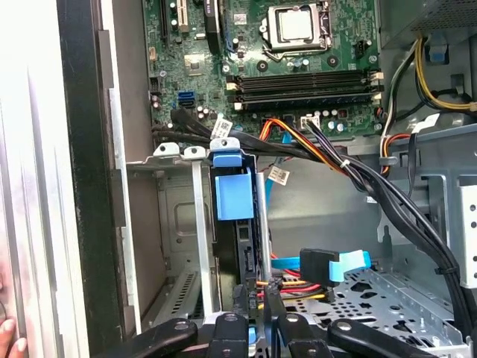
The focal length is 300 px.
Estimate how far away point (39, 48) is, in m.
0.322
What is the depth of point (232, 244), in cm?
17.8
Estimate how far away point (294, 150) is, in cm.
25.9
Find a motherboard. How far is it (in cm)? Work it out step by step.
Location: (246, 63)
Endpoints: (148, 69), (378, 69)
Size in pixels = 378 - 148 = 230 px
True size ~ 24.0 cm
Depth = focal length * true size / size in pixels = 300 * 24.0 / 230 = 31.3 cm
